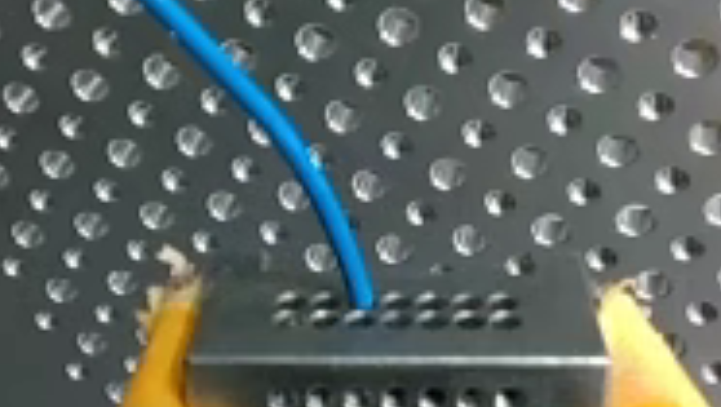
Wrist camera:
<question>Along the viewing direction, how far away is the grey metal connector at column 393, row 362 in centimeters? Return JSON.</question>
<answer>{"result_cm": 10.4}</answer>
<question>Along the viewing direction, how far away is the spot at pixel column 63, row 315 in centimeters? Return JSON.</question>
<answer>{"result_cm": 33.5}</answer>
<question>Along the viewing direction, how far away is the spot at pixel column 703, row 215 in centimeters? Return JSON.</question>
<answer>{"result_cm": 26.7}</answer>
<question>Along the viewing direction, how far away is the spot at pixel column 188, row 226 in centimeters? Return JSON.</question>
<answer>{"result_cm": 30.4}</answer>
<question>Along the viewing direction, how far away is the spot at pixel column 164, row 156 in centimeters? Return JSON.</question>
<answer>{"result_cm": 29.2}</answer>
<question>Along the viewing direction, how far away is the spot at pixel column 583, row 17 in centimeters? Return JSON.</question>
<answer>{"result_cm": 24.4}</answer>
